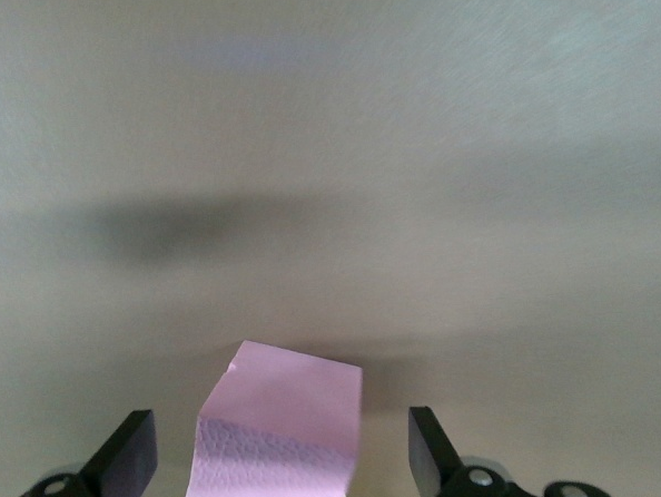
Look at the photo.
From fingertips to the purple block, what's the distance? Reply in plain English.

The fingertips are 2.0 cm from the purple block.

